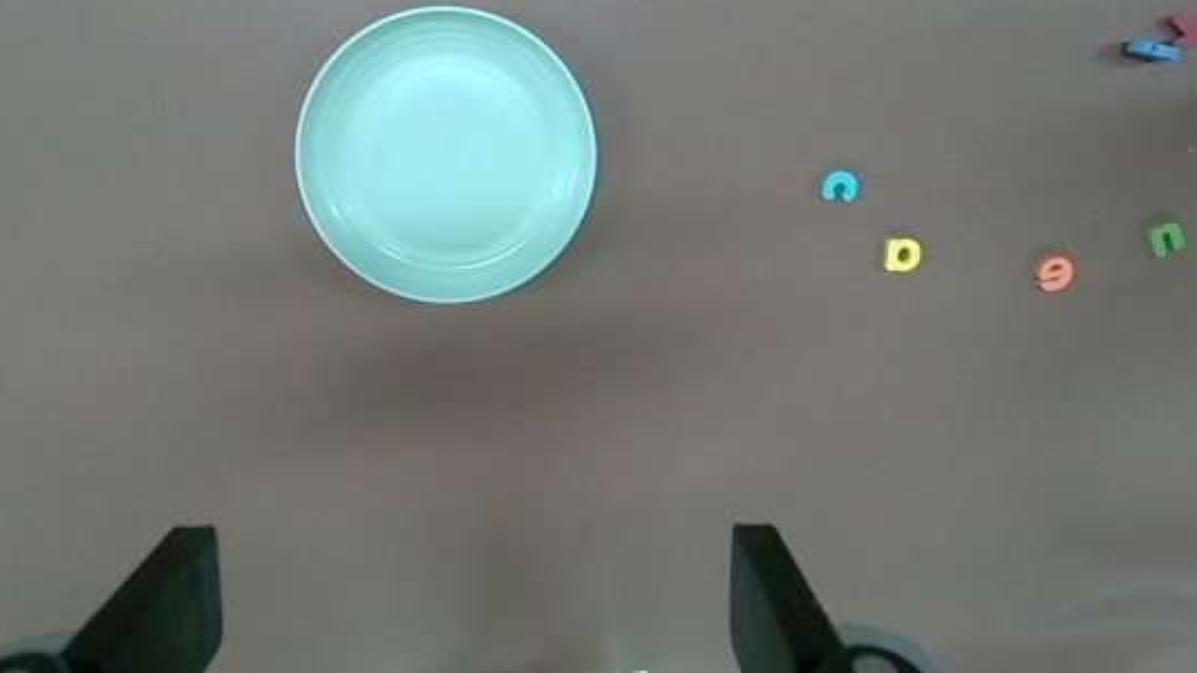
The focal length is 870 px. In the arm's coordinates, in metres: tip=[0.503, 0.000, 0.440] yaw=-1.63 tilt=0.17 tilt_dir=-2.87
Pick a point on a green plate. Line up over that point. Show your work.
Green plate: pixel (448, 155)
Going straight down, the gripper lands at: (481, 151)
Error right in the image ~ -0.022 m
Error up in the image ~ -0.002 m
Image right, in the arm's axes = (cos(yaw), sin(yaw)) = (cos(-1.63), sin(-1.63)) = (-0.059, -0.998)
Image up, in the arm's axes = (-sin(yaw), cos(yaw)) = (0.998, -0.059)
Move = error right * image right + error up * image up = -0.022 * (-0.059, -0.998) + (-0.002) * (0.998, -0.059) = (-0.001, 0.022) m
Goal = tip + move = (0.503, 0.000) + (-0.001, 0.022) = (0.502, 0.022) m
Distance to move = sqrt((-0.001)**2 + 0.022**2) = 0.022 m
Already lined up (within 0.02 m)? 0.022 >= 0.02, so no
